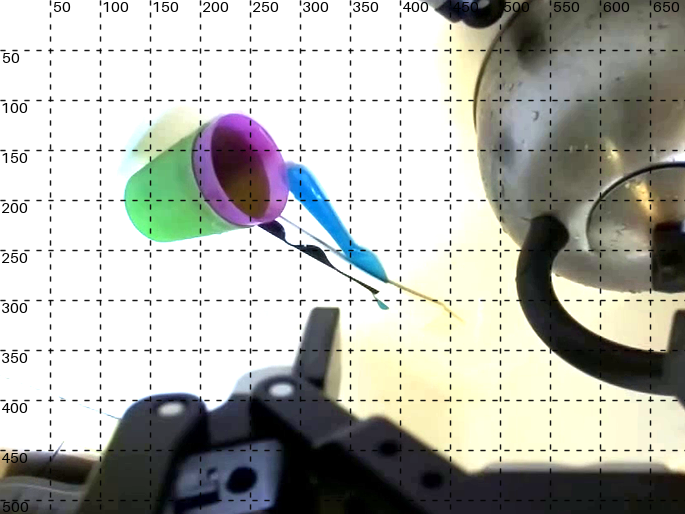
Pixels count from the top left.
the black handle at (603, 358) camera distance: 0.26 m
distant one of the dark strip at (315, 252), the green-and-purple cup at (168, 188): The dark strip
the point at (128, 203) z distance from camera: 0.46 m
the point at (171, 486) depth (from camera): 0.09 m
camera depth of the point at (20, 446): 0.46 m
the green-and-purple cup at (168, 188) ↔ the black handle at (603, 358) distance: 0.30 m
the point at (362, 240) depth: 0.51 m
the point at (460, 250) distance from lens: 0.51 m
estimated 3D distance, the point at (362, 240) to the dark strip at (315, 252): 0.04 m
